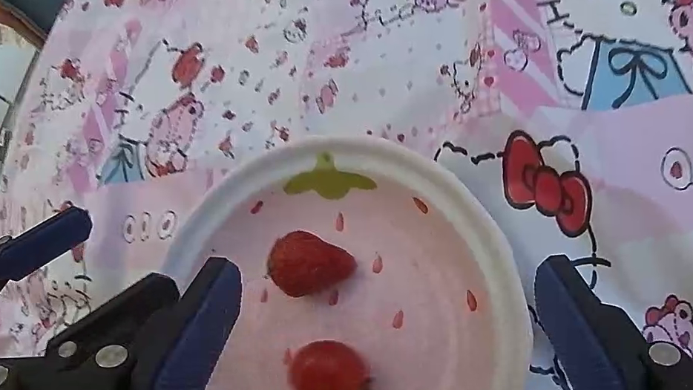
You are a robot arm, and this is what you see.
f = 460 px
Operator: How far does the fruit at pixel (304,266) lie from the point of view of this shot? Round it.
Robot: 20 centimeters
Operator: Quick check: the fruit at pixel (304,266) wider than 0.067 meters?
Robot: no
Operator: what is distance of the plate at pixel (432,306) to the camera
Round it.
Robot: 19 centimeters
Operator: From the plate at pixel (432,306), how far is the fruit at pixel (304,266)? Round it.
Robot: 6 centimeters
